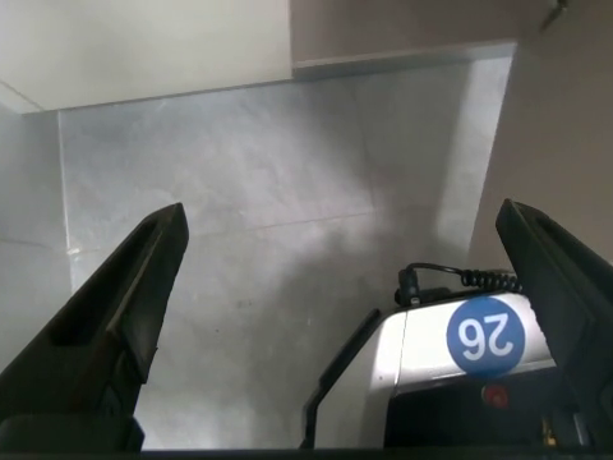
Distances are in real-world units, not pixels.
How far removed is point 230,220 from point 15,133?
13.61 inches

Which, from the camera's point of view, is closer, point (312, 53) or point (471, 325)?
point (471, 325)

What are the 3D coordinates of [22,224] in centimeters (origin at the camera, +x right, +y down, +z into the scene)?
(-42.0, -0.8, 62.2)

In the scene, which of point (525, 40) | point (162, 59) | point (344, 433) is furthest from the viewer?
point (525, 40)

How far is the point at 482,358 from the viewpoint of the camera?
48.8 cm

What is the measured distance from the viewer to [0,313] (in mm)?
555

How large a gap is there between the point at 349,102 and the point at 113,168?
440 millimetres

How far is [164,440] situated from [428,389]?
17.94 inches

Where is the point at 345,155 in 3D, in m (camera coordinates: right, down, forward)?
(0.071, -0.136, 0.764)

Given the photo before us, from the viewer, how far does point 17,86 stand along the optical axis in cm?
56.9

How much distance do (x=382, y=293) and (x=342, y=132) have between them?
299 mm

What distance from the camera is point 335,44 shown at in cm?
63.1

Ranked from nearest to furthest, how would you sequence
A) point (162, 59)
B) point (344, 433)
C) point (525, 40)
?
point (344, 433) → point (162, 59) → point (525, 40)

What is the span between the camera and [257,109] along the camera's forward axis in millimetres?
766

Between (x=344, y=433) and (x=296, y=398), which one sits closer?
(x=344, y=433)

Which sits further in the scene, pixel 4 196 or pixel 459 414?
pixel 4 196

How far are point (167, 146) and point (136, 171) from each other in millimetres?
72

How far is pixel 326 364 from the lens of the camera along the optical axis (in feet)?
2.333

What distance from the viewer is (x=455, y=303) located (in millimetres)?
495

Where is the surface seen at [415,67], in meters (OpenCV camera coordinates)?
(0.206, -0.307, 0.788)

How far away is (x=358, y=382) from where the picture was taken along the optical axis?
1.565 feet

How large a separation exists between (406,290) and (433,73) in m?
0.473

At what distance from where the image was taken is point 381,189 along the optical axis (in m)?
0.759
